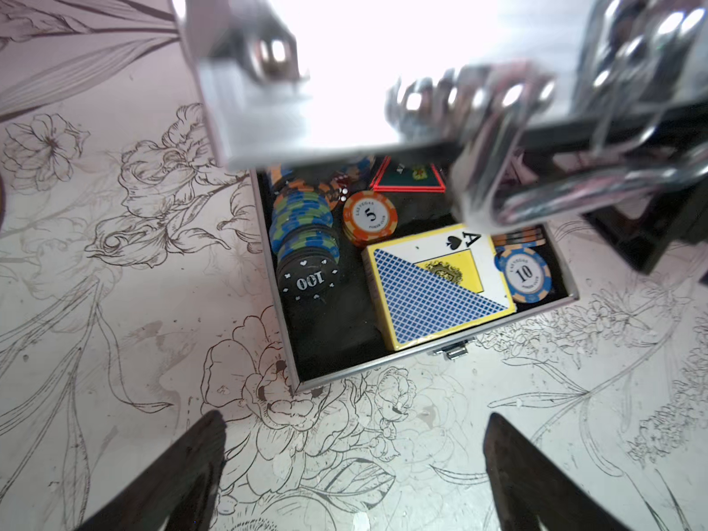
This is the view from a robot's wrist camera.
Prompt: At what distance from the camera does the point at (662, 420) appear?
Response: 22.5 cm

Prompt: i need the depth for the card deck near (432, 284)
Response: 19.4 cm

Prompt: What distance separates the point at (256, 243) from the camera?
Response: 22.3 cm

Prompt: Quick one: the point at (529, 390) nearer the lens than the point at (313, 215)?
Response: No

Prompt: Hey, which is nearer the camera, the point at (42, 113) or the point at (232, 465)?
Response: The point at (232, 465)

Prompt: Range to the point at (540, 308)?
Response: 20.5 cm

